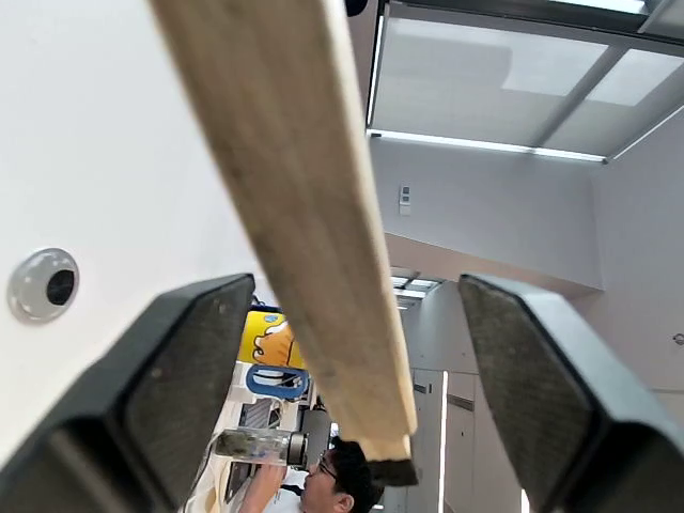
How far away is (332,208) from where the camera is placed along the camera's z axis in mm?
72

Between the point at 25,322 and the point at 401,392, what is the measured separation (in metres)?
0.279

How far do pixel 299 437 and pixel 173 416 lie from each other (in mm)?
710

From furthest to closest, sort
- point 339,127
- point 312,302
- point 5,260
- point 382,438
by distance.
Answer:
point 5,260 > point 382,438 > point 312,302 > point 339,127

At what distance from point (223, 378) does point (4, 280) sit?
233mm

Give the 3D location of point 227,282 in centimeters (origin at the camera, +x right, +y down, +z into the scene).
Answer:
(-3.2, 0.3, 8.7)

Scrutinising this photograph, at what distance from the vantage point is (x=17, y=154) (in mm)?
211

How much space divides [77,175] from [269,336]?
0.312 meters

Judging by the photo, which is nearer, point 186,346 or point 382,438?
point 186,346

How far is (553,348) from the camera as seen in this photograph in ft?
0.197

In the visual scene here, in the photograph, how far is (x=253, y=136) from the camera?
0.062 m

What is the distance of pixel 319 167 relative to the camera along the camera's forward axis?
0.218 feet

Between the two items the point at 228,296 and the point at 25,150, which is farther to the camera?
the point at 25,150

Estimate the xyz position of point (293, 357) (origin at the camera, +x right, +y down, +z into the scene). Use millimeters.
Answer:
(-85, 132, 503)

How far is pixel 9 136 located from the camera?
0.203m

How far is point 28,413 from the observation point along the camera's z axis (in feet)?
0.787

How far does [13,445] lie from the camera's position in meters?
0.229

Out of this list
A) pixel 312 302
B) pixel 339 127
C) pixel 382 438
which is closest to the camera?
pixel 339 127

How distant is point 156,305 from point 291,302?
0.030m

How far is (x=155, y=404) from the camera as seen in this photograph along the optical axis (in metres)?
0.059

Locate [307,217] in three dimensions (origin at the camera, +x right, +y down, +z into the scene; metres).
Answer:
(-0.009, -0.012, 0.073)

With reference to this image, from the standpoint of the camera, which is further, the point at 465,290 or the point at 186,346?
the point at 465,290

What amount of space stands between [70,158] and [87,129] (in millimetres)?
31
